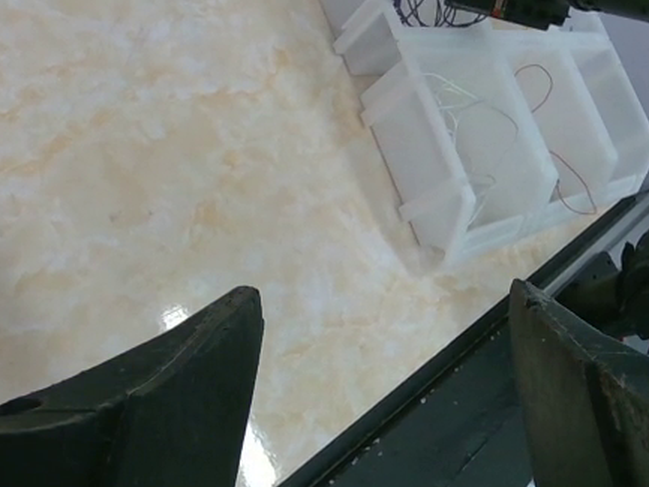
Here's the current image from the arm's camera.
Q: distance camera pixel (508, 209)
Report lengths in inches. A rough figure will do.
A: Looks like 21 in.
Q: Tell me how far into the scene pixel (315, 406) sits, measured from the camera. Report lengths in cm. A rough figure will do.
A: It's about 41 cm away.
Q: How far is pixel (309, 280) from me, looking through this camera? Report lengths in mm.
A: Looks like 435 mm.
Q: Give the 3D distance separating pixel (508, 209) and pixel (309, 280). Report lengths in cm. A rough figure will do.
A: Approximately 21 cm.
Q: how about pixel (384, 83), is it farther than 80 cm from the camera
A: no
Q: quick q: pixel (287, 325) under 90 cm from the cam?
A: yes
